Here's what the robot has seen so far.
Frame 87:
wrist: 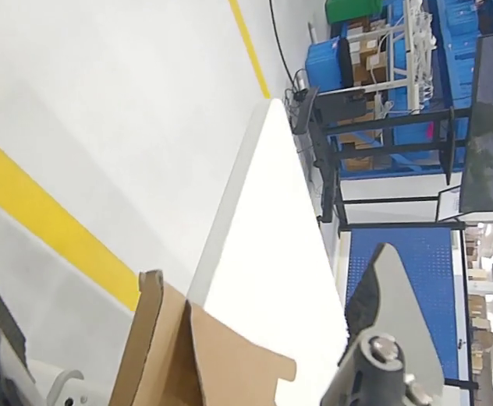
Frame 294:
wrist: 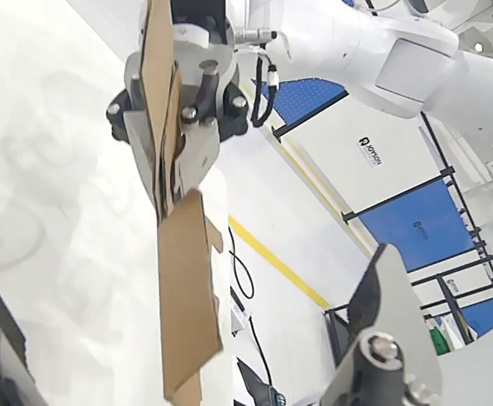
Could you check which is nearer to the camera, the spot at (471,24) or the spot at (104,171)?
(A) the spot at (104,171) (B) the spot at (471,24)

(A) the spot at (104,171)

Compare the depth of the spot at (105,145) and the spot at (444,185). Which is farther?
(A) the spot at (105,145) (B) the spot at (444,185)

(B) the spot at (444,185)

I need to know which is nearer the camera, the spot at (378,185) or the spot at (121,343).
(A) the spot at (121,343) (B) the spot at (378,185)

(A) the spot at (121,343)

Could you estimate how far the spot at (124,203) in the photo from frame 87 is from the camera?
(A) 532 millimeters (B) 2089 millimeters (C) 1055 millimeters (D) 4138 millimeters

(C) 1055 millimeters

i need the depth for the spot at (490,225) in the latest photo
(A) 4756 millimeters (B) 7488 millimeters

(A) 4756 millimeters

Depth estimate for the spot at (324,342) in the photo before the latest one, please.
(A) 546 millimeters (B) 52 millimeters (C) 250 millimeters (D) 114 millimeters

(A) 546 millimeters

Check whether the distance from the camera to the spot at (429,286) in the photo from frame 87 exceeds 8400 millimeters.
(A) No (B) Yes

(A) No

